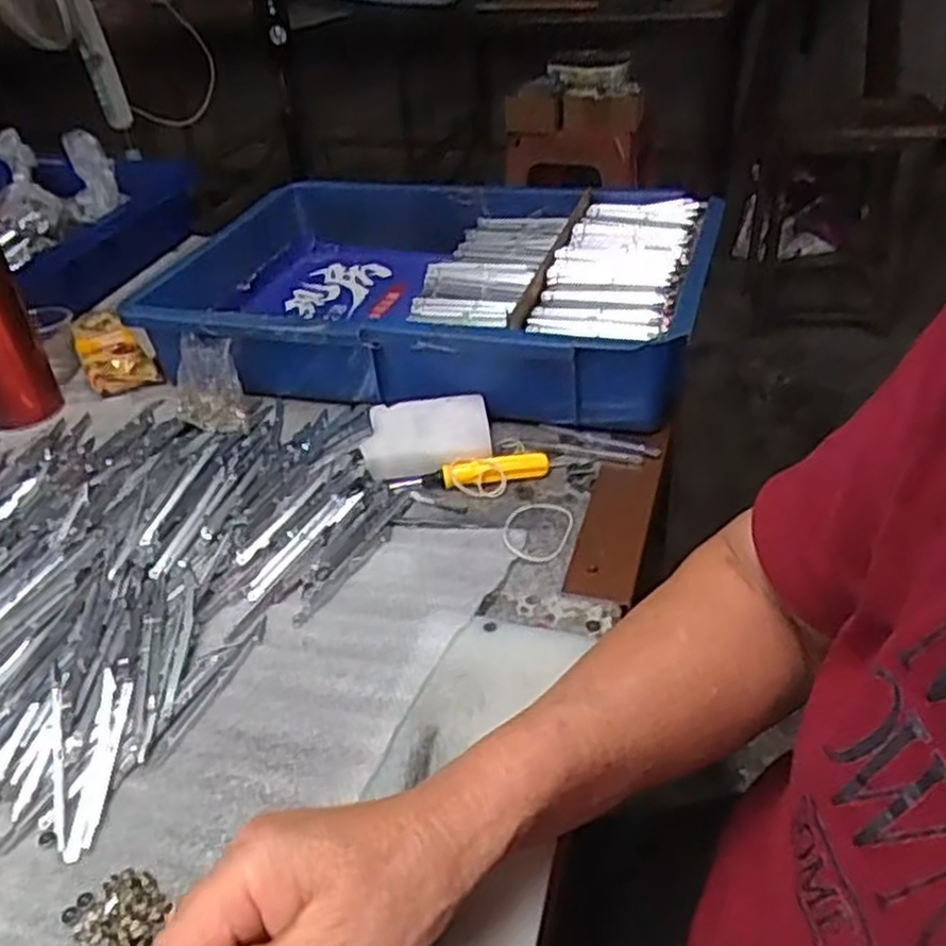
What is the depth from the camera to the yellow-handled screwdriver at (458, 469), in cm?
55.3
